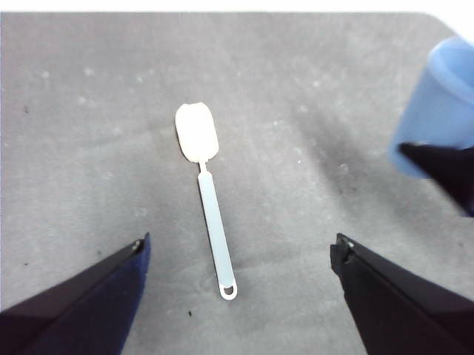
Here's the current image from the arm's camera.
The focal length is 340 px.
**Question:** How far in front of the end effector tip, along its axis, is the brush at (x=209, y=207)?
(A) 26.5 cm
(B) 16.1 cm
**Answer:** A

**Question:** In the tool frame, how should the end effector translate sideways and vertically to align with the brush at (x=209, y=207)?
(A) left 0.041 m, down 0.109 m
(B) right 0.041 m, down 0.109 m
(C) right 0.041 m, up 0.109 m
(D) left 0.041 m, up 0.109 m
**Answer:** A

